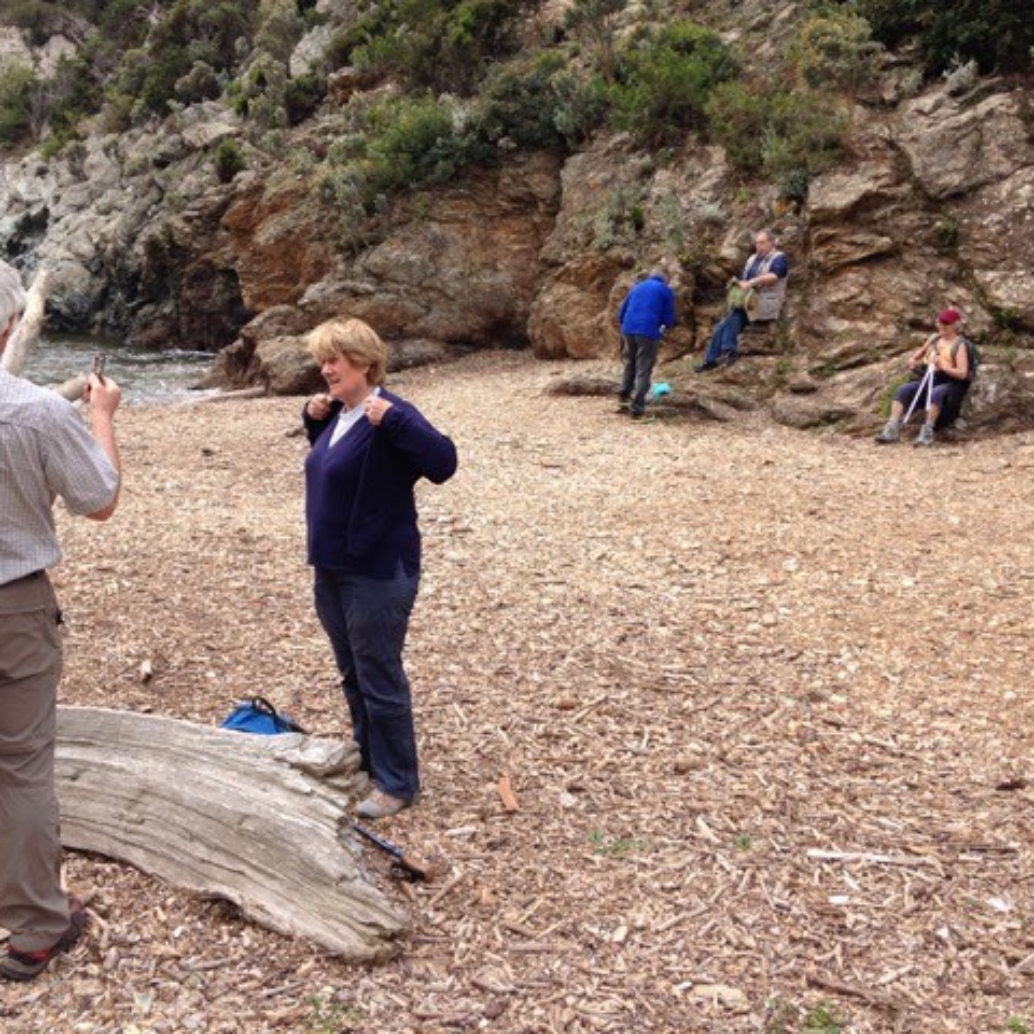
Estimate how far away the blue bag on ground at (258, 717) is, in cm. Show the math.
Edges: (220, 726), (306, 732)
Real size ≈ 34.5 cm
Size in pixels = √((306 - 220)² + (732 - 726)²) = 86 px
Focal length ≈ 990 px
Depth = focal length × real size / size in pixels = 990 × 34.5 / 86 = 397.2 cm
